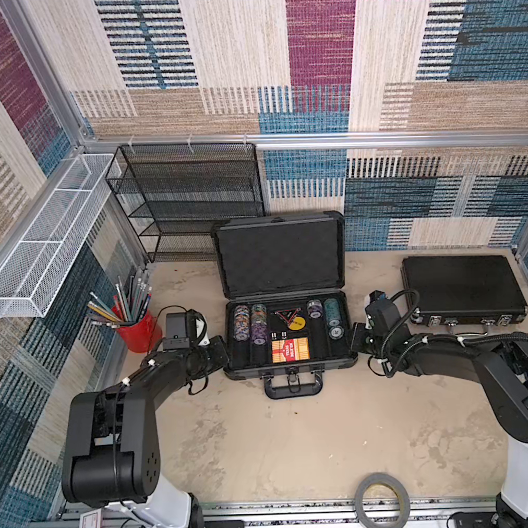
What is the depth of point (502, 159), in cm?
103.5
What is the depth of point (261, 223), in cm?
96.1
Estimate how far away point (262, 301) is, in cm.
107.7
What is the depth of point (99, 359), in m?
1.03
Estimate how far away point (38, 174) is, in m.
0.82
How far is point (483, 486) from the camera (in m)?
0.81
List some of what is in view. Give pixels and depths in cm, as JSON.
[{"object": "bundle of coloured pencils", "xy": [130, 303], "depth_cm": 97.8}, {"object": "grey tape roll", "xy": [375, 527], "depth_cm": 74.1}, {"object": "black wire mesh shelf", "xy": [159, 181], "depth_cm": 106.2}, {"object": "white wire mesh basket", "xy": [27, 284], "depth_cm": 71.4}]
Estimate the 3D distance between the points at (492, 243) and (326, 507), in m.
0.93
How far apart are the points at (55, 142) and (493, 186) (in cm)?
109.3
